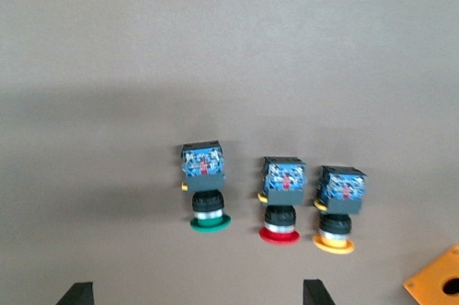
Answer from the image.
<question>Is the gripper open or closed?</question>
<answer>The gripper is open.</answer>
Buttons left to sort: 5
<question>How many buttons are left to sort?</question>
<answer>5 buttons</answer>
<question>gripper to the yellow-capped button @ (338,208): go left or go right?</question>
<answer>Right</answer>
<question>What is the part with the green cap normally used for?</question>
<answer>Pressing to control a machine</answer>
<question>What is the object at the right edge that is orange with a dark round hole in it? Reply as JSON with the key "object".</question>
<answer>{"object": "orange panel or plate with a round hole"}</answer>
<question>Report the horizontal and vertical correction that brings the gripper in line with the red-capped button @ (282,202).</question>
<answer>6.6 centimetres to the right, 0.3 centimetres up</answer>
